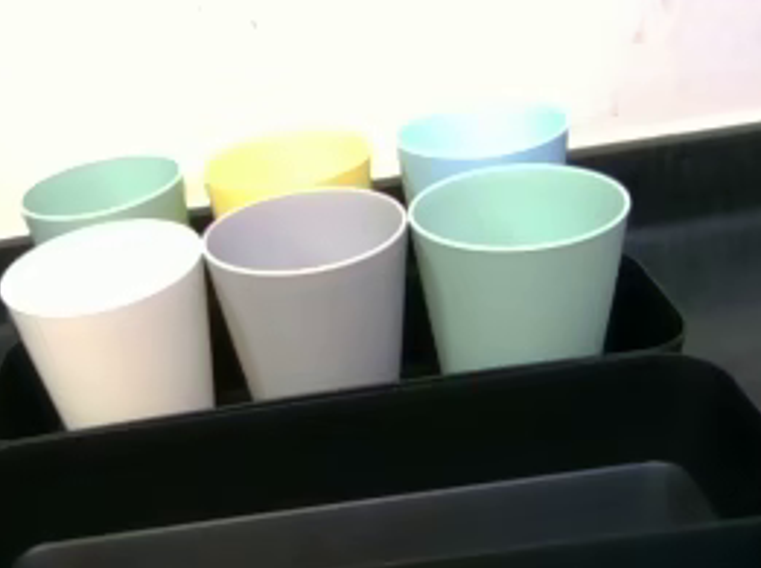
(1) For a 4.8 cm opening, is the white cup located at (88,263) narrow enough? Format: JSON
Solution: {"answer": false}
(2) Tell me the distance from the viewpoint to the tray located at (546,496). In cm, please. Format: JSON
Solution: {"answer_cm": 32.7}
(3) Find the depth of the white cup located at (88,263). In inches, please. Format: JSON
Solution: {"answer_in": 14.3}
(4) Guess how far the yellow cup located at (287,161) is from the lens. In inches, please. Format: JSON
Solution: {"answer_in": 16.4}
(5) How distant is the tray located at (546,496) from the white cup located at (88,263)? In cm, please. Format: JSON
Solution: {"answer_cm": 19.0}
